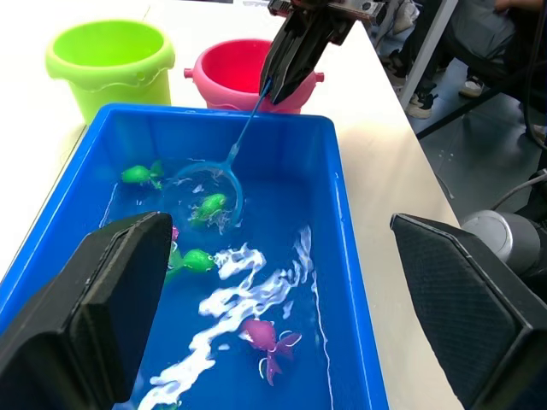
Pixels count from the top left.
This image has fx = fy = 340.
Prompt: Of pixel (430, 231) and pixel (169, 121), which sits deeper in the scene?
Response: Pixel (169, 121)

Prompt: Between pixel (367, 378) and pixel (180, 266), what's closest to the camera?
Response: Pixel (367, 378)

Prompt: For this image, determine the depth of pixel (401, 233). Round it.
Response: 10 cm

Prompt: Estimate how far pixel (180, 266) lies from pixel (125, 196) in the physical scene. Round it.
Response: 9 cm

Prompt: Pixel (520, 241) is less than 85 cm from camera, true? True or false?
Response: True

